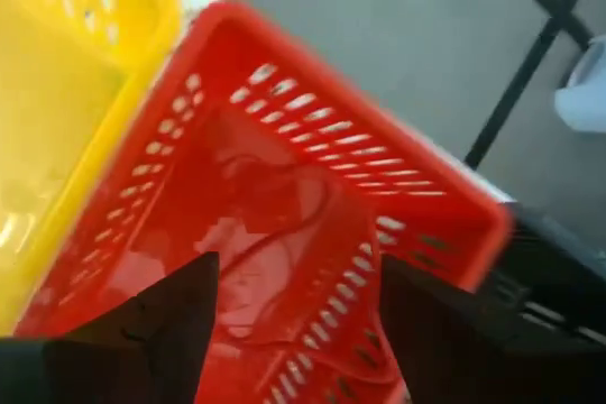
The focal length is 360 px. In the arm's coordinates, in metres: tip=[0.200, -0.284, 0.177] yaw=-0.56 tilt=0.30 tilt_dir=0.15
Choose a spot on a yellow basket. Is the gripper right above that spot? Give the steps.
Yellow basket: at (36, 69)
Where the gripper would land: (266, 227)
Error right in the image ≈ -0.082 m
Error up in the image ≈ 0.062 m
Image right, in the arm's axes = (cos(yaw), sin(yaw)) = (cos(-0.56), sin(-0.56)) = (0.847, -0.531)
Image up, in the arm's axes = (-sin(yaw), cos(yaw)) = (0.531, 0.847)
Move = error right × image right + error up × image up = -0.082 × (0.847, -0.531) + 0.062 × (0.531, 0.847) = (-0.037, 0.096) m
Goal = tip + move = (0.200, -0.284) + (-0.037, 0.096) = (0.163, -0.188) m
Distance to move = √((-0.037)² + 0.096²) = 0.103 m
Lined up (within 0.02 m)? 0.103 ≥ 0.02, so no
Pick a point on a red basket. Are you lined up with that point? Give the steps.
Red basket: at (267, 173)
Where the gripper would land: (266, 227)
Error right in the image ≈ 0.000 m
Error up in the image ≈ 0.024 m
Image right, in the arm's axes = (cos(yaw), sin(yaw)) = (cos(-0.56), sin(-0.56)) = (0.847, -0.531)
Image up, in the arm's axes = (-sin(yaw), cos(yaw)) = (0.531, 0.847)
Move = error right × image right + error up × image up = 0.000 × (0.847, -0.531) + 0.024 × (0.531, 0.847) = (0.013, 0.020) m
Goal = tip + move = (0.200, -0.284) + (0.013, 0.020) = (0.213, -0.264) m
Distance to move = √(0.013² + 0.020²) = 0.024 m
Lined up (within 0.02 m)? 0.024 ≥ 0.02, so no
